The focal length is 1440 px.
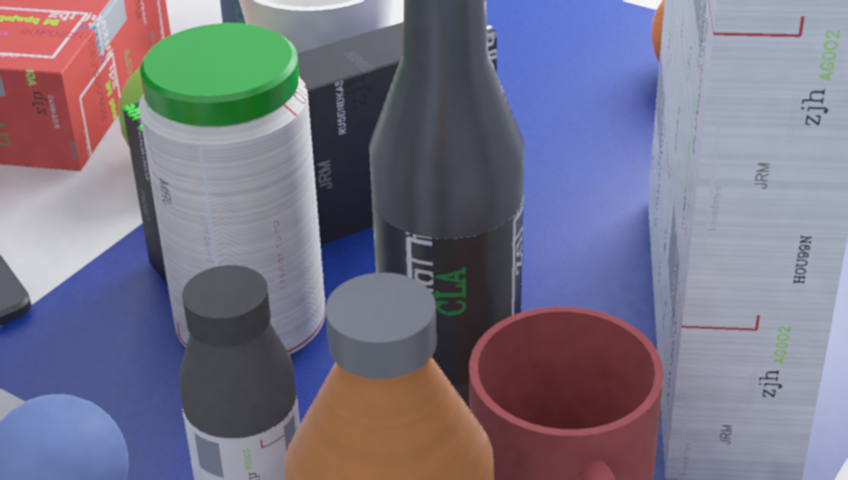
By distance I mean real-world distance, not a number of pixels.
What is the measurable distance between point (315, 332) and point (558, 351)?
0.156 metres

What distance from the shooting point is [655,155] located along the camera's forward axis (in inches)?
28.29

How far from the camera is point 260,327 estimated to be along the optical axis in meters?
0.505

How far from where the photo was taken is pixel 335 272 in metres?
0.719

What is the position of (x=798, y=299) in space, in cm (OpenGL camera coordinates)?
(14.0, -2.2, -53.8)

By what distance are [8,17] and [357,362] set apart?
505 mm

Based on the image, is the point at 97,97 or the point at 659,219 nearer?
the point at 659,219

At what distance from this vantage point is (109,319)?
694mm

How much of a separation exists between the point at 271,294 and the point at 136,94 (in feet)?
0.588

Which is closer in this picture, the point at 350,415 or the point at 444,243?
the point at 350,415

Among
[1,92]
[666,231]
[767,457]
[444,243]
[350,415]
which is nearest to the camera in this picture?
[350,415]

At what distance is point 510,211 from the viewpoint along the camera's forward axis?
0.554 meters

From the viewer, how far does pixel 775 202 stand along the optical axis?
513 millimetres

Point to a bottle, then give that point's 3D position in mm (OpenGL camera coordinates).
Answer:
(235, 378), at (-66, -49, -508)

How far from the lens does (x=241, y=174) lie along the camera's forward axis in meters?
0.595

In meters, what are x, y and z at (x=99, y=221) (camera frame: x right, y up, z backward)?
(-0.171, 0.010, -0.761)

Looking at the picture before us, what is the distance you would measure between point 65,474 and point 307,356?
0.149 m

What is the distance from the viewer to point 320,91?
686 millimetres
